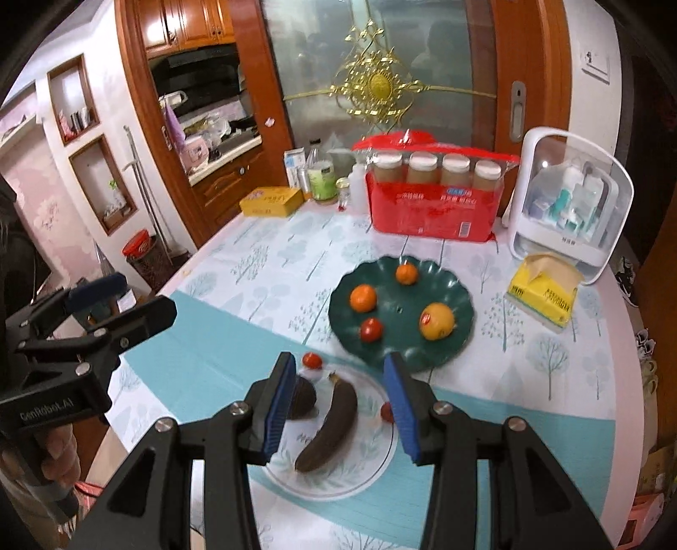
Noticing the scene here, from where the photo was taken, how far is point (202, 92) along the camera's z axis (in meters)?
1.40

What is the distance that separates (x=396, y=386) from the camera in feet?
0.31

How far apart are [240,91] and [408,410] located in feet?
8.86

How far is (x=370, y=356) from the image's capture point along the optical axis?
37.0 cm

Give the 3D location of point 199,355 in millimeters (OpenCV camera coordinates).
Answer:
(-262, 122, 425)

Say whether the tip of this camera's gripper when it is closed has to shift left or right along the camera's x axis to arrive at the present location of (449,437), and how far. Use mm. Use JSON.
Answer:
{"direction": "right", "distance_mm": 31}

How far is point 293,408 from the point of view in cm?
29.9

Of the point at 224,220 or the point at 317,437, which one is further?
the point at 224,220

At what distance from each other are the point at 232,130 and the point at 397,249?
72.41 inches

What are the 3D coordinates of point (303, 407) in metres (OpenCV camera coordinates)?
(-0.046, 0.148, 0.304)

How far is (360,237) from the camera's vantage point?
1.937ft

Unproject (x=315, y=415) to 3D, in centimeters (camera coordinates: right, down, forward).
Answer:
(-3.4, 17.5, 33.3)

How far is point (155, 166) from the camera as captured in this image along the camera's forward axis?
0.99 meters

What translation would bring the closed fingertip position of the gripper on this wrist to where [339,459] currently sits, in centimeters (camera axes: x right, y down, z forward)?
(-0.1, 18.3, 15.7)

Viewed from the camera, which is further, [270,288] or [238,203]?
[238,203]

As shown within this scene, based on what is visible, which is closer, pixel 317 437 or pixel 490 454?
pixel 490 454

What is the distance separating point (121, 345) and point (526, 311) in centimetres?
53.1

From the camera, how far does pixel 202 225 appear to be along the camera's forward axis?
53.06 inches

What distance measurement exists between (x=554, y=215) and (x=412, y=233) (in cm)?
34.2

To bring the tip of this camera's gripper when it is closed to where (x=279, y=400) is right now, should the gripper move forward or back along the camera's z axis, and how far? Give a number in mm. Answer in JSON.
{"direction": "back", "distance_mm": 44}

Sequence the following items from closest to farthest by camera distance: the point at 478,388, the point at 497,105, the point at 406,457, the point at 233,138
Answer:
1. the point at 406,457
2. the point at 478,388
3. the point at 497,105
4. the point at 233,138

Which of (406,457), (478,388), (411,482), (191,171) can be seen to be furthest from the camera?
(191,171)

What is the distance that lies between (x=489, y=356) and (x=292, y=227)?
551 mm

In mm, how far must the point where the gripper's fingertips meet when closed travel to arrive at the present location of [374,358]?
253

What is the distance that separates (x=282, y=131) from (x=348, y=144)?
0.711ft

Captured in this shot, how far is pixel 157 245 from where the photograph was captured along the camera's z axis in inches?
48.84

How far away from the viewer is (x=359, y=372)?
37.1 cm
